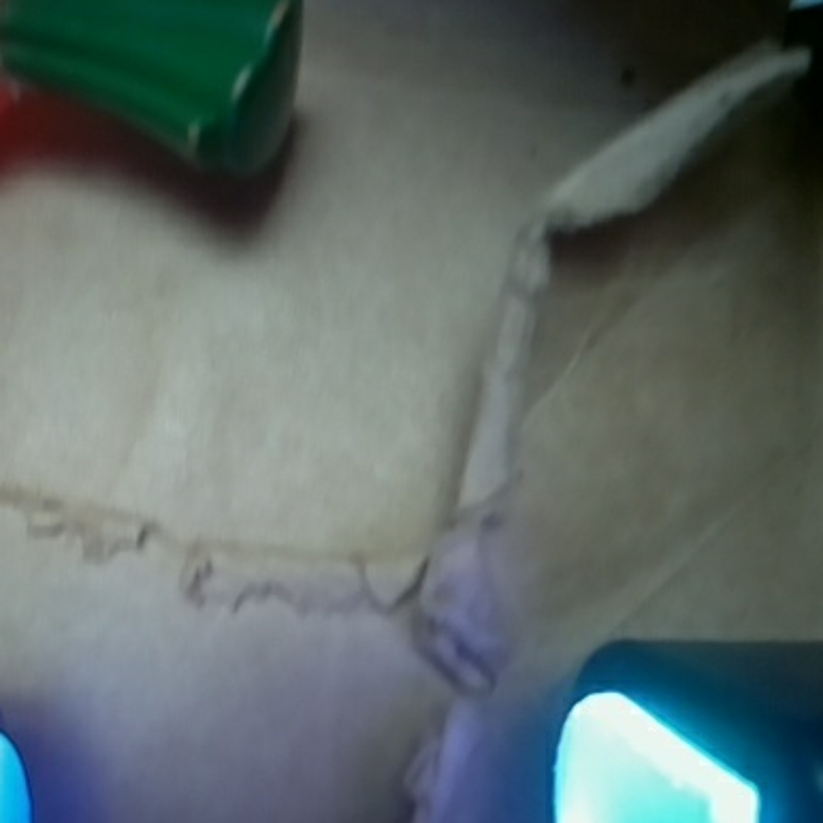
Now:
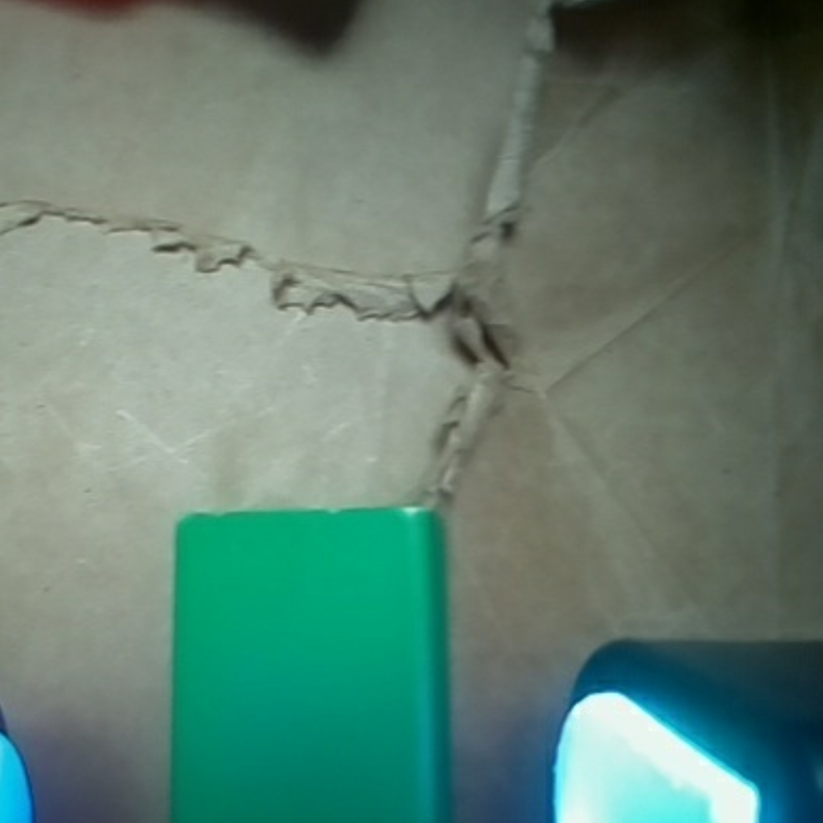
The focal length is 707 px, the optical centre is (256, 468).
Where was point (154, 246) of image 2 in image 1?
[29, 528]
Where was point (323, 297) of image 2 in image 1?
[250, 589]
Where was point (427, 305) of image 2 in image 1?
[386, 600]
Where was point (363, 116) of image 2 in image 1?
[299, 325]
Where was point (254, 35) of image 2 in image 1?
[156, 217]
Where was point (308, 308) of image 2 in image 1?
[231, 604]
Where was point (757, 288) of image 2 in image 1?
[809, 530]
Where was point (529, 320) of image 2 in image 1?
[522, 614]
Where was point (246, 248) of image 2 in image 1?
[148, 527]
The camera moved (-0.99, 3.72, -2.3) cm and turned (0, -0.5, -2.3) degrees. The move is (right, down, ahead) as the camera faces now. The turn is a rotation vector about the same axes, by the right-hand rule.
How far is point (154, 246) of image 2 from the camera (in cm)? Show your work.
In image 1: (29, 528)
Lens distortion: small
With the camera's turn undone = (29, 528) rotated by (0, 0.5, 2.3) degrees = (34, 519)
Shift in y = 519 - 246 = 273 px
Pixels from centre = 519 - 468 = 51 px
Depth = (focal length * move down - pixels from centre * move ahead) / shift = (707 * 3.72 - 51 * (-2.3)) / 273 = (2630.04 - (-117.3)) / 273 = 2747.34 / 273 = 10.1 cm
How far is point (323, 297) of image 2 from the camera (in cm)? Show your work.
In image 1: (250, 589)
Lens distortion: small
With the camera's turn undone = (250, 589) rotated by (0, 0.5, 2.3) degrees = (251, 589)
Shift in y = 589 - 297 = 292 px
Pixels from centre = 589 - 468 = 121 px
Depth = (focal length * move down - pixels from centre * move ahead) / shift = (707 * 3.72 - 121 * (-2.3)) / 292 = (2630.04 - (-278.3)) / 292 = 2908.34 / 292 = 10.0 cm
